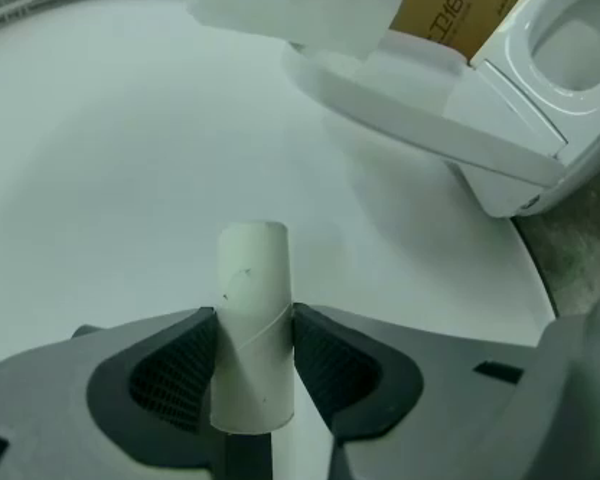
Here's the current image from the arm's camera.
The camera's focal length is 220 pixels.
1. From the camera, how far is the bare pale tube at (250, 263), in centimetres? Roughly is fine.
11 centimetres from the camera.
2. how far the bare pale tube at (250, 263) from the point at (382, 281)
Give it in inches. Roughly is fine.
roughly 8 inches
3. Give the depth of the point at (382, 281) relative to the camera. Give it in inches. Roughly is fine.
It's about 10 inches away.
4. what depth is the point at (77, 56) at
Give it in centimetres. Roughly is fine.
23 centimetres, roughly.
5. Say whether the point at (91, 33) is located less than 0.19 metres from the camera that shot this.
nope
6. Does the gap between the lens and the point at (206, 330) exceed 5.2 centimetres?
yep
